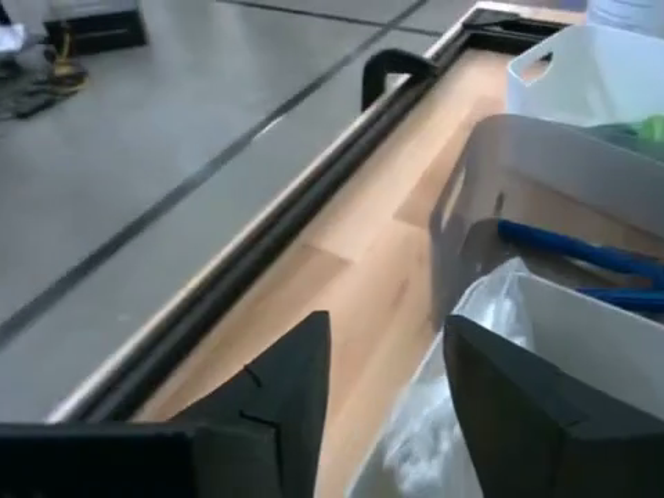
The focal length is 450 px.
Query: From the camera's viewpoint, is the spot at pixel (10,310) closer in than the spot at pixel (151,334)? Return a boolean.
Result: False
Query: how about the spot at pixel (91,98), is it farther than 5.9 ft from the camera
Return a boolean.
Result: True
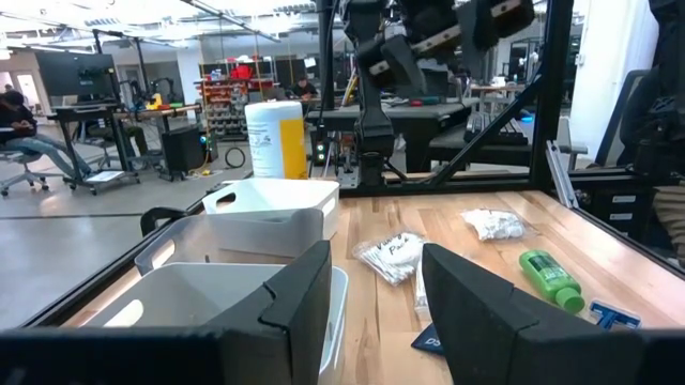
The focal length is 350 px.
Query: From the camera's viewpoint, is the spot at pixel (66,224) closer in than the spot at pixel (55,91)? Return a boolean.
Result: True
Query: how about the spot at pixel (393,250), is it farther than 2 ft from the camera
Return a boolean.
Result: False
